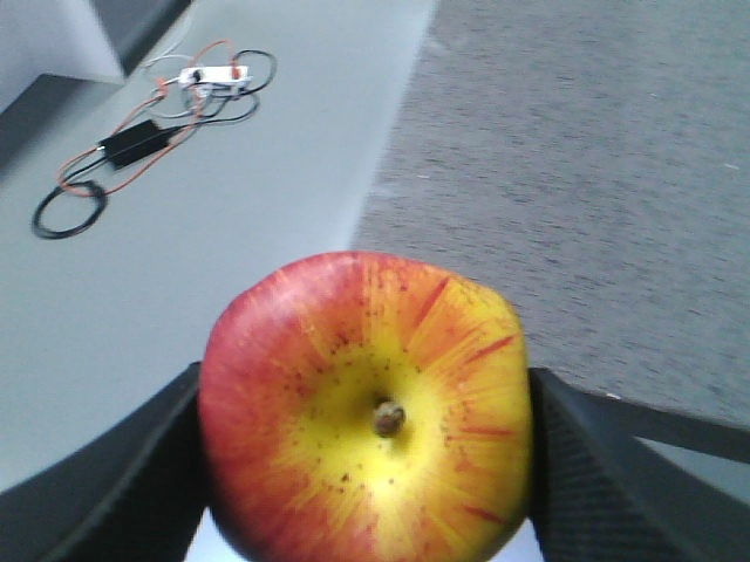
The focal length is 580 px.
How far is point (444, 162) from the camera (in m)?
0.43
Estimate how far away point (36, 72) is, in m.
1.96
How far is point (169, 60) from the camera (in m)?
2.01
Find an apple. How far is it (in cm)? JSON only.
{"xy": [366, 403], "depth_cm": 10.4}
